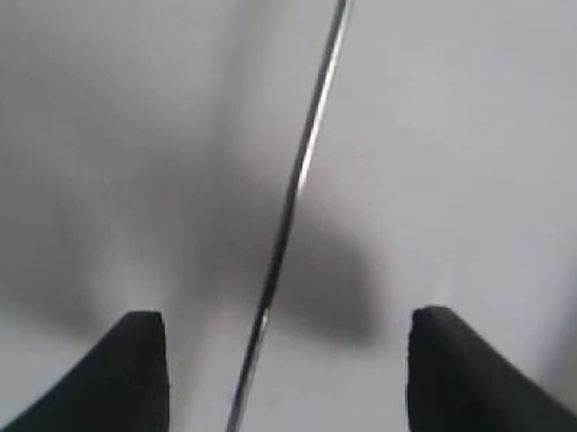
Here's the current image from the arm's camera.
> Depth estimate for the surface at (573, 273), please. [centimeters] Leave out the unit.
12.3
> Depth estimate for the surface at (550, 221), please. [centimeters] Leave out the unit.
12.1
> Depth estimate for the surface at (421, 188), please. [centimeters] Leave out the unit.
11.9
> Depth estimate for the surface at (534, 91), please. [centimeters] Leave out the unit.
11.3
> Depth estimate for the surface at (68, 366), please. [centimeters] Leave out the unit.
13.3
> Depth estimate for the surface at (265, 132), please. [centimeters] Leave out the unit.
11.7
